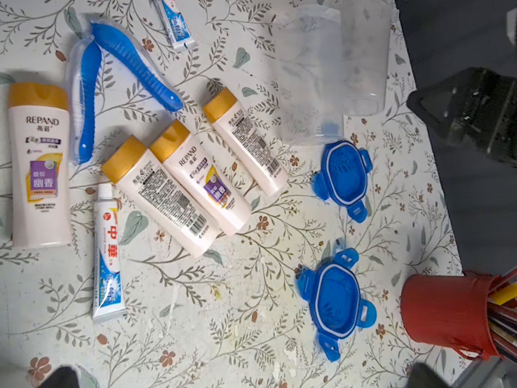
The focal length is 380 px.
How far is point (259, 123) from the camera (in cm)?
44.7
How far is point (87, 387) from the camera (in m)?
0.298
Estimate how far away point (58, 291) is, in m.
0.298
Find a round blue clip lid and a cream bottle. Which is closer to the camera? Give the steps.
Round blue clip lid: pixel (346, 163), depth ≈ 52.0 cm
Cream bottle: pixel (177, 148), depth ≈ 35.1 cm
Depths: 35.1 < 52.0
Answer: cream bottle
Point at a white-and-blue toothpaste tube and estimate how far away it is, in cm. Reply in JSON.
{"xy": [109, 306], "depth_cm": 30.9}
